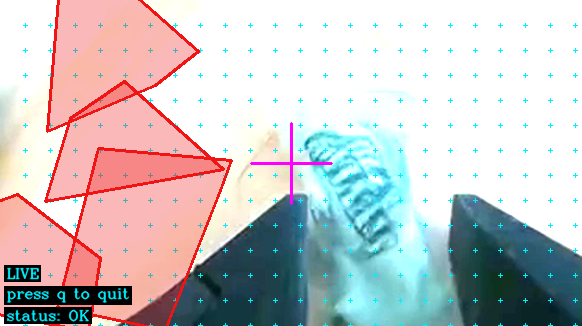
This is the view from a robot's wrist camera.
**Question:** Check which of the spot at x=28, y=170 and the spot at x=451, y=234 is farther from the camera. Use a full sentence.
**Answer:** Of the pair the spot at x=28, y=170 and the spot at x=451, y=234, the one farther out is the spot at x=28, y=170.

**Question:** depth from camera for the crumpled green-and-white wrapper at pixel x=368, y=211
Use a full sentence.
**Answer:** The crumpled green-and-white wrapper at pixel x=368, y=211 sits 107 millimeters from the camera.

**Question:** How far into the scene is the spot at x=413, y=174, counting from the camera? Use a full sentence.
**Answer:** The distance between the camera and the spot at x=413, y=174 comes out to 116 millimeters.

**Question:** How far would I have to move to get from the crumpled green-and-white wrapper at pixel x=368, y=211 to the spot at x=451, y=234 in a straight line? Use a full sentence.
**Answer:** Between the crumpled green-and-white wrapper at pixel x=368, y=211 and the spot at x=451, y=234, the distance is 16 millimeters.

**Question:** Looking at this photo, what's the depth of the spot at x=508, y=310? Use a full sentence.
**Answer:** From the lens, the spot at x=508, y=310 is about 84 millimeters away.

